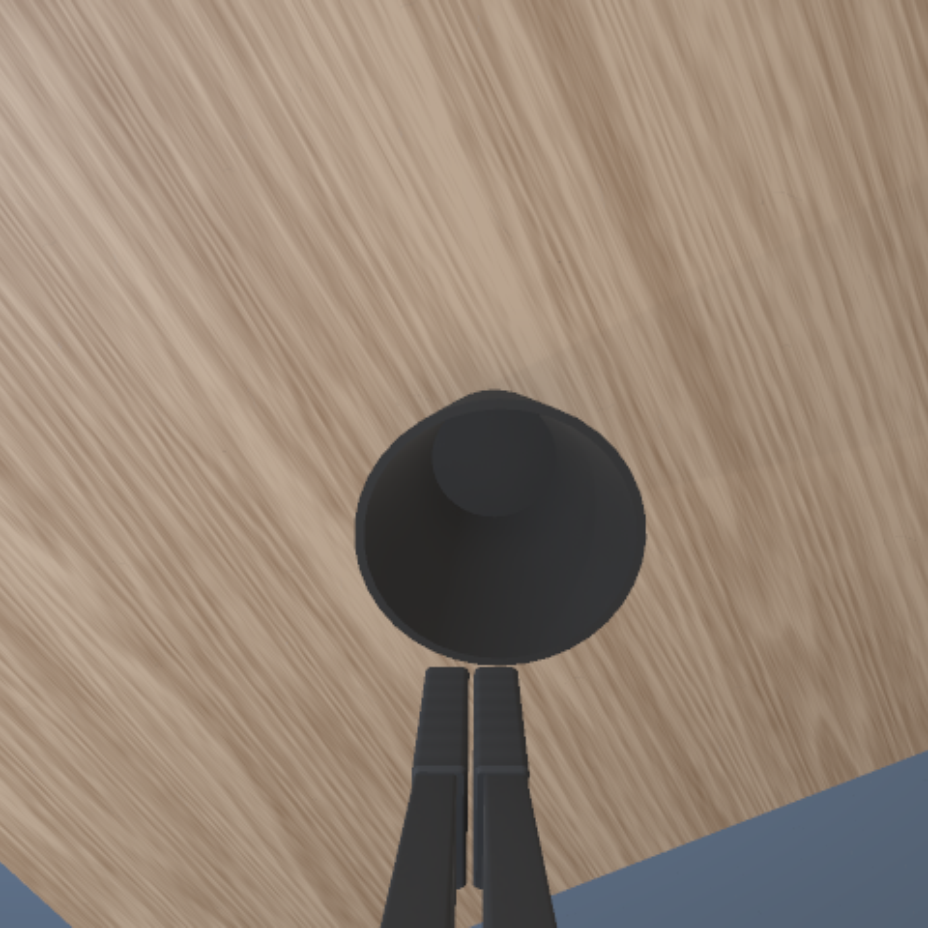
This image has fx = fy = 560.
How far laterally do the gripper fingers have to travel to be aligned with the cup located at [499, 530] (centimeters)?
The side offset from the fingertips to the cup located at [499, 530] works out to 1.2 cm right.
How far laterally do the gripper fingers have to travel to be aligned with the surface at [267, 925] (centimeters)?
The side offset from the fingertips to the surface at [267, 925] works out to 13.3 cm left.
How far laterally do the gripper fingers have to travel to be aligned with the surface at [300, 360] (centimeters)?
The side offset from the fingertips to the surface at [300, 360] works out to 7.7 cm left.
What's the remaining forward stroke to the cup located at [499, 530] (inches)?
Along where the gripper points, the separation between its tips and the cup located at [499, 530] is 6.2 in.
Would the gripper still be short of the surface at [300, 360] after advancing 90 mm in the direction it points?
yep
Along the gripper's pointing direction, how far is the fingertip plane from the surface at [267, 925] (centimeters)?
The remaining forward travel before the fingers are even with the surface at [267, 925] is 18.3 cm.
